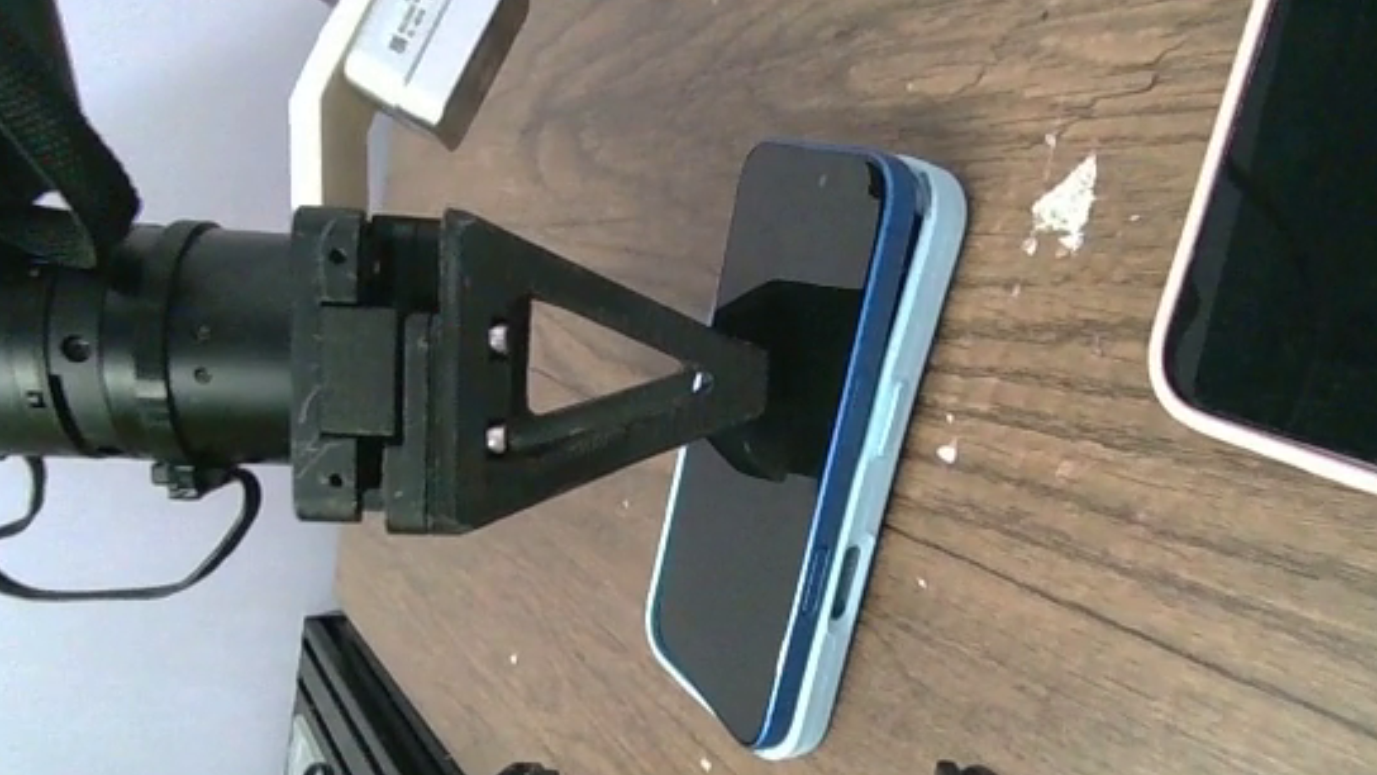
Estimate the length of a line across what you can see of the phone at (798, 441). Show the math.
Real size: about 14.8 cm
Edges: (734, 736), (863, 150)
Size in pixels = sqrt((863 - 734)^2 + (736 - 150)^2) = 600 px
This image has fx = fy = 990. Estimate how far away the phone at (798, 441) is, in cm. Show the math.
Depth = focal length * real size / size in pixels = 990 * 14.8 / 600 = 24.4 cm
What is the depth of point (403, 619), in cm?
51.7
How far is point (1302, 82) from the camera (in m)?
0.153
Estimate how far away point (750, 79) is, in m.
0.293
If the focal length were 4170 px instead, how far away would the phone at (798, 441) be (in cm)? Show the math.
Depth = focal length * real size / size in pixels = 4170 * 14.8 / 600 = 102.9 cm
